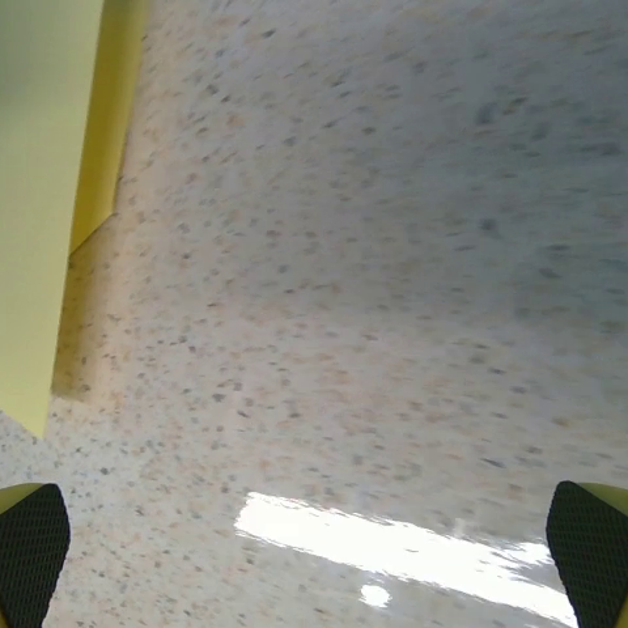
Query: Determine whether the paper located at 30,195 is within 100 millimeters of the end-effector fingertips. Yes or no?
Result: No.
